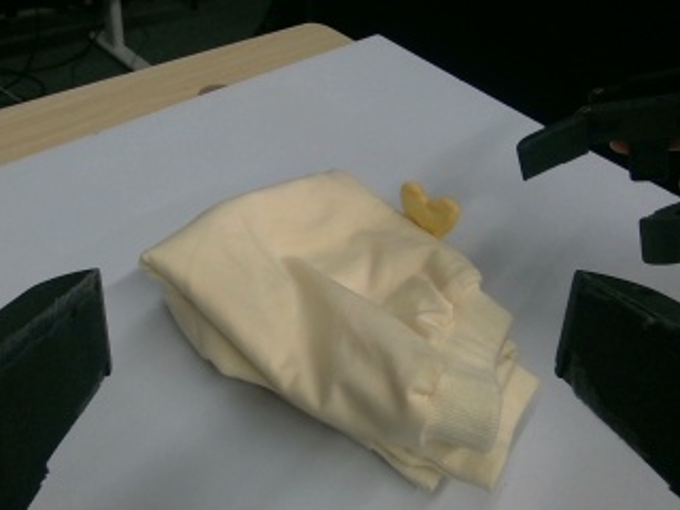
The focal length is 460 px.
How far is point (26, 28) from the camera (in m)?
1.683
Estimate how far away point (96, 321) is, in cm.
8.2
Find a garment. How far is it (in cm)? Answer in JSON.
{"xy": [341, 319], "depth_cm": 22.6}
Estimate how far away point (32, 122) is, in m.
0.394
